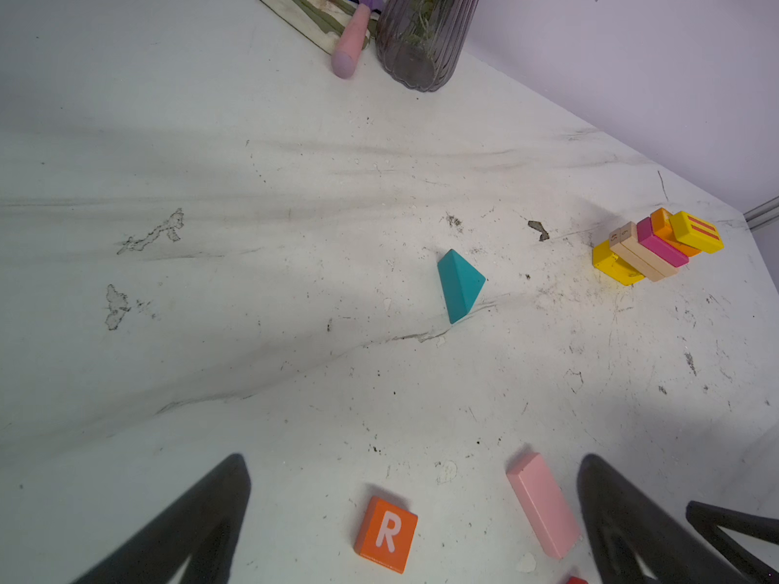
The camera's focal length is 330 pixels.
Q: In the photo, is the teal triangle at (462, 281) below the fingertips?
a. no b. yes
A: a. no
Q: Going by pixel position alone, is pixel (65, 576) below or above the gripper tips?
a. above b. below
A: b. below
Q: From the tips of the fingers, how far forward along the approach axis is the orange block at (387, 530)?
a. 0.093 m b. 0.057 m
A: b. 0.057 m
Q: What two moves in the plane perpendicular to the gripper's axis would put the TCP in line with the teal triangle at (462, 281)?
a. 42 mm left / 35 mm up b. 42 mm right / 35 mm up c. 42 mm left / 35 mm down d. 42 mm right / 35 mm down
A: d. 42 mm right / 35 mm down
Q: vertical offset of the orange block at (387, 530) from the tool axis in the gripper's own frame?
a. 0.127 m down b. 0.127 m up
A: a. 0.127 m down
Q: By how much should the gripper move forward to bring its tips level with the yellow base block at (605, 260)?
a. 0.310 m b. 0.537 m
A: a. 0.310 m
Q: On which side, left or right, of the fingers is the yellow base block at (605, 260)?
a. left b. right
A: b. right
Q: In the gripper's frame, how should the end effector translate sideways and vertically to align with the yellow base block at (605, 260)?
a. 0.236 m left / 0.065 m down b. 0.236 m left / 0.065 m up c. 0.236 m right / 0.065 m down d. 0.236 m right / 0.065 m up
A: c. 0.236 m right / 0.065 m down
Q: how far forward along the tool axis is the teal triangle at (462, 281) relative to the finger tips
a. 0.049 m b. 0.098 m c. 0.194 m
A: c. 0.194 m
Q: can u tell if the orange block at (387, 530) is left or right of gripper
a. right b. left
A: b. left
